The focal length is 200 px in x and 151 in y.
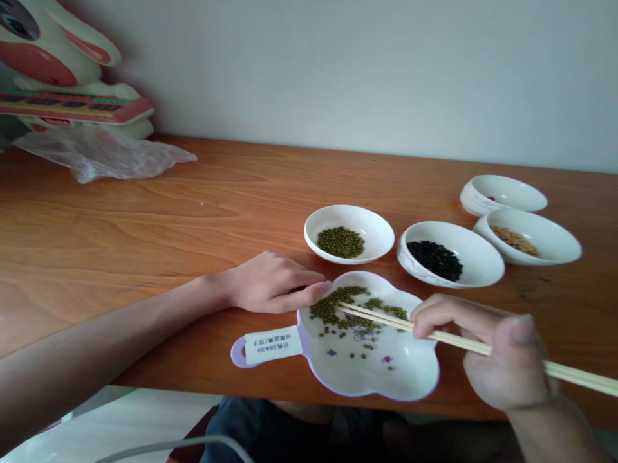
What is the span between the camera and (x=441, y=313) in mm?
159

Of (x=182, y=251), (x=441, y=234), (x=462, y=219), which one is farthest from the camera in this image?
(x=462, y=219)

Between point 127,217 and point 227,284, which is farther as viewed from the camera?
point 127,217

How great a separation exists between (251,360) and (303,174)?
40.7 centimetres

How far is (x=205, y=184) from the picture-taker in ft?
1.235

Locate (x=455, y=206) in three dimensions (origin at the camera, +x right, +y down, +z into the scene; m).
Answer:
(0.292, -0.067, 0.422)

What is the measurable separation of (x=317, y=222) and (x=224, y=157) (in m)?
0.326

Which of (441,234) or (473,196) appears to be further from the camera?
(473,196)

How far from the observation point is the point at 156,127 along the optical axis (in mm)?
471

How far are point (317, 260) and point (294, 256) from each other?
35 mm

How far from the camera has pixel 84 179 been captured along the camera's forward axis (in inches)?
12.91

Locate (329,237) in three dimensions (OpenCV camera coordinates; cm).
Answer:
(2.9, 1.2, 30.8)

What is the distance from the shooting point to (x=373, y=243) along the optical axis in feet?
0.942

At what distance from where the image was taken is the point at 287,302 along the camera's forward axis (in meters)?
0.198

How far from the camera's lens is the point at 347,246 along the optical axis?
302 millimetres

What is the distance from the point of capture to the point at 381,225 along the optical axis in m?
0.286

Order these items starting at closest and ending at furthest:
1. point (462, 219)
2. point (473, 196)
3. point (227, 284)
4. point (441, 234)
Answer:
point (227, 284)
point (441, 234)
point (473, 196)
point (462, 219)

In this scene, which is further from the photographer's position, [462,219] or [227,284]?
[462,219]

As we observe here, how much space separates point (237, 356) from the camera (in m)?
0.171

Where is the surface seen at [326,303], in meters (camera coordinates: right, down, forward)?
(0.020, 0.116, 0.244)

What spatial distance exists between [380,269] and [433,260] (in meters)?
0.074

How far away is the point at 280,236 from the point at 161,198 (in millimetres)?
235

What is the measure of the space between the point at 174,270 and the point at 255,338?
0.163 m
